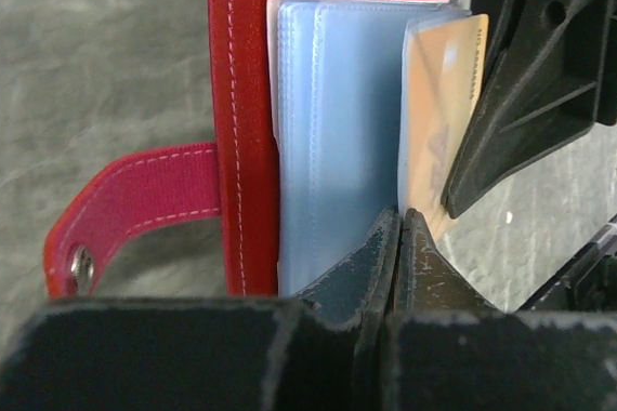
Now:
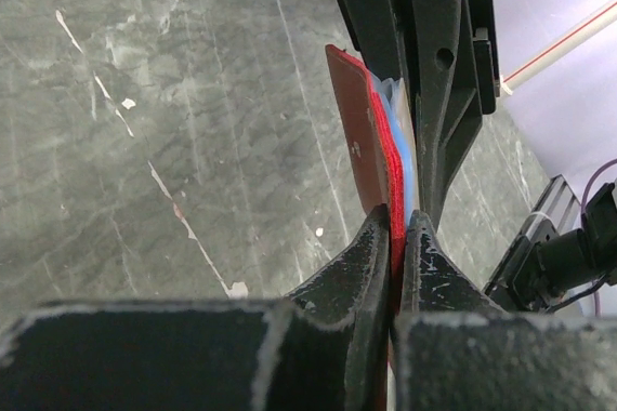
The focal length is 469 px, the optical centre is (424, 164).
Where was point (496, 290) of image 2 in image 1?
[557, 286]
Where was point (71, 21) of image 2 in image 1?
out of view
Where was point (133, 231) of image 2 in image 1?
hidden
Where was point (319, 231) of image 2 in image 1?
hidden
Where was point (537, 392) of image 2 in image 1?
on the gripper
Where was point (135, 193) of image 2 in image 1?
hidden
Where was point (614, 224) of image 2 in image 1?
out of view
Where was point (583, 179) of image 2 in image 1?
out of view
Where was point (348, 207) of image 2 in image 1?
hidden
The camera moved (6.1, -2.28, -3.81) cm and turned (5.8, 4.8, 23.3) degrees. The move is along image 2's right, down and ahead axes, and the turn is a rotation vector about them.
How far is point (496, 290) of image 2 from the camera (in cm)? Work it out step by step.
Match in image 1: (557, 286)
Lens distortion: small
Without the rotation = (557, 286) rotated by (-5.8, -4.8, -23.3) degrees = (566, 278)
Disparity in x = 566 - 496 = 70 px
Pixels from centre = 566 - 424 = 142 px
Depth = (focal length * move right - pixels from centre * move ahead) / disparity = (469 * 6.1 - 142 * (-3.81)) / 70 = (2860.9 - (-541.02)) / 70 = 3401.92 / 70 = 48.6 cm
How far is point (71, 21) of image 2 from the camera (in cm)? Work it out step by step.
Match in image 1: out of view, so can't triangulate
Depth by eye ~ 26.2 cm
